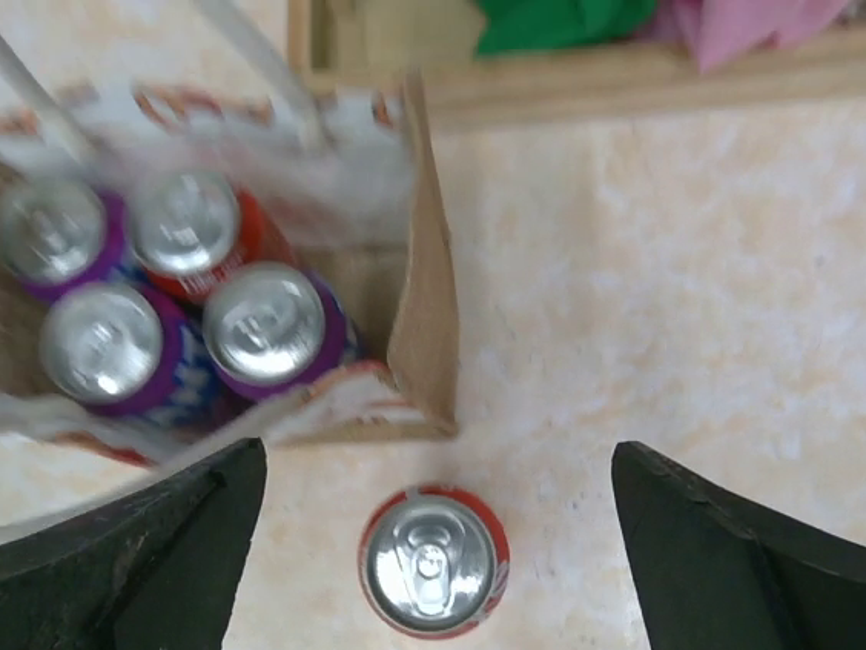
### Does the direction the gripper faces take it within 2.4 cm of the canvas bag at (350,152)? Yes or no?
no

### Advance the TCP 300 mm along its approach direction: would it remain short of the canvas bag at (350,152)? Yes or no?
no

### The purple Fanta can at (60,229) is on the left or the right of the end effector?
left

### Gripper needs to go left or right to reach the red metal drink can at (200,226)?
left

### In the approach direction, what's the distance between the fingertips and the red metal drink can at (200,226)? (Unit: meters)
0.151

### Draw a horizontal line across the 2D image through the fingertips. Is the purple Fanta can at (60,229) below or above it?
above

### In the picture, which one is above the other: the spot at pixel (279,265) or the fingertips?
the spot at pixel (279,265)

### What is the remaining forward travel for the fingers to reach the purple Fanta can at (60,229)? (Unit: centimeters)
15.4

